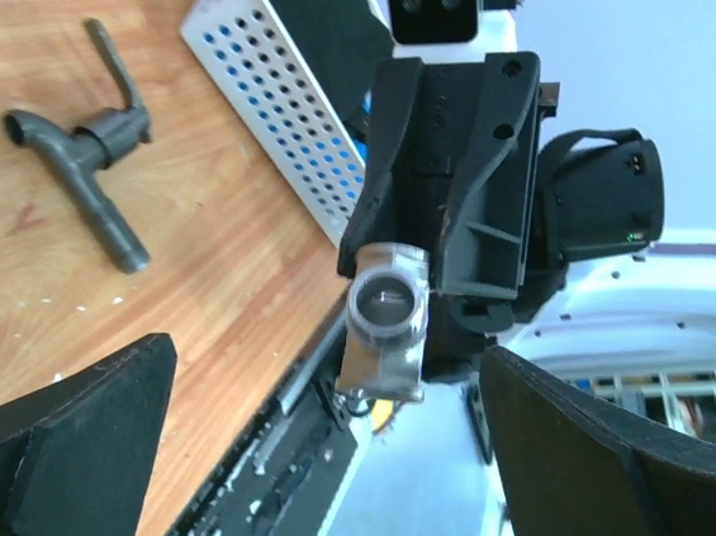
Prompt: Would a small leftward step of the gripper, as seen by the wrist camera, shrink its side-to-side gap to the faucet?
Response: Yes

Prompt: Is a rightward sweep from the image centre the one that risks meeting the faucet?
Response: No

